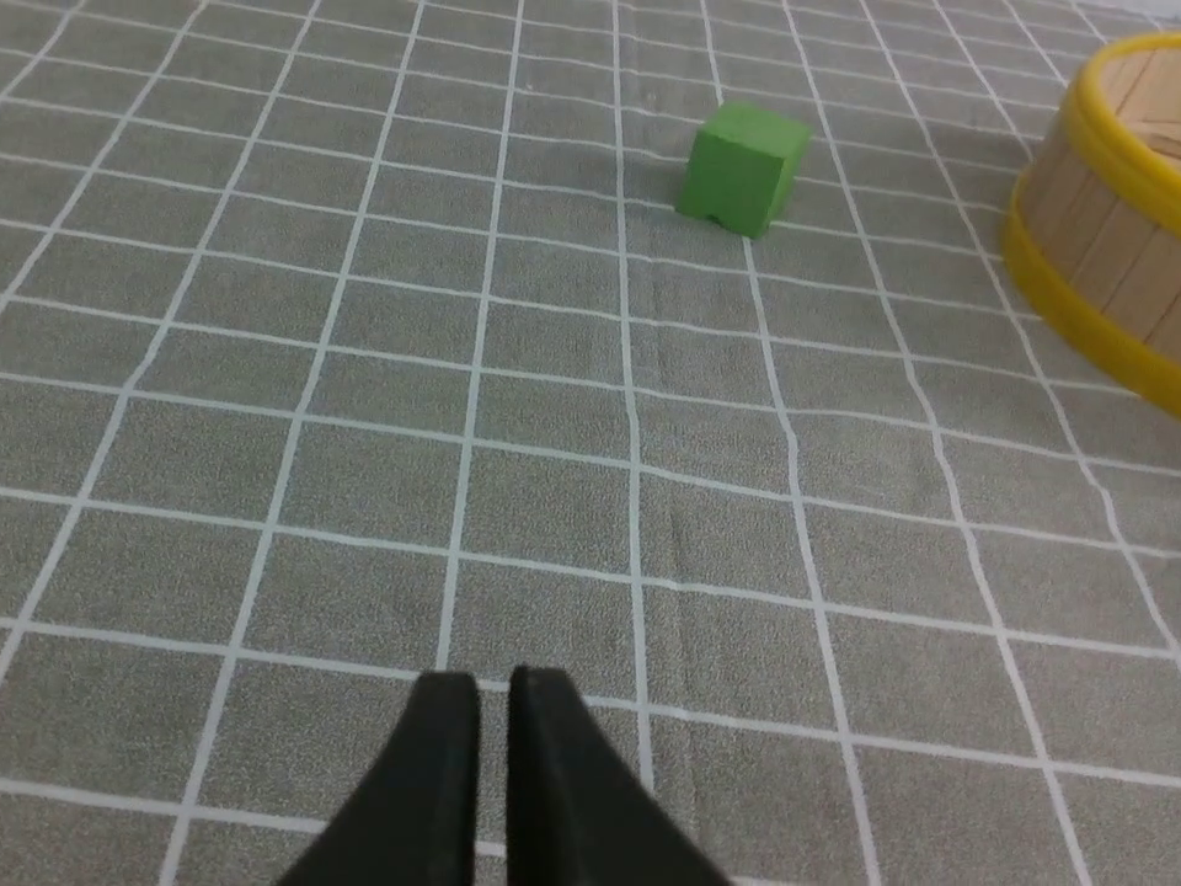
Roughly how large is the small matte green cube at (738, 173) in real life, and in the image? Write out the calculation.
Actual size ≈ 4.9 cm
Edge pixels: (721, 224), (762, 109)
Size in the image = √((762 − 721)² + (224 − 109)²) = 122 px
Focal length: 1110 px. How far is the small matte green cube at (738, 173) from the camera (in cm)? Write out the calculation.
Depth = focal length × actual size ÷ size in the image = 1110 × 4.9 ÷ 122 = 44.6 cm
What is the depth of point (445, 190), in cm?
42.2
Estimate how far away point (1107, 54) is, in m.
0.435
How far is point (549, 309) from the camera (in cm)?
37.2
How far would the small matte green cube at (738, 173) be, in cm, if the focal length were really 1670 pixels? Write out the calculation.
Depth = focal length × actual size ÷ size in the image = 1670 × 4.9 ÷ 122 = 67.1 cm
